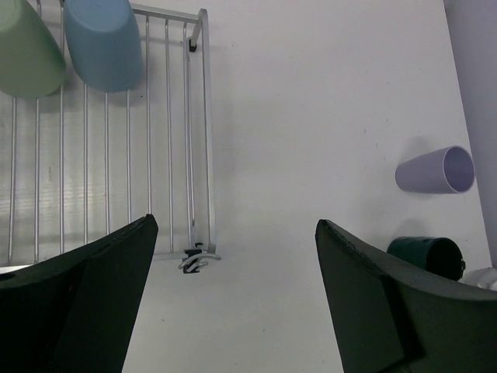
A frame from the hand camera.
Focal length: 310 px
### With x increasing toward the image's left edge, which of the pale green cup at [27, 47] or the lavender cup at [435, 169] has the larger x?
The pale green cup

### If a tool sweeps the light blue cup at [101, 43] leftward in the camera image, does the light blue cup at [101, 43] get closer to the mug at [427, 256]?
No

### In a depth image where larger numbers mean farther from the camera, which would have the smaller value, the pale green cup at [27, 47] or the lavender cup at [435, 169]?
The pale green cup

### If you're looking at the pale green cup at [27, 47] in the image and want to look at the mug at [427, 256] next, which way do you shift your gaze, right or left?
Right

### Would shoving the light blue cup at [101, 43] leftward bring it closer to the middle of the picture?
No

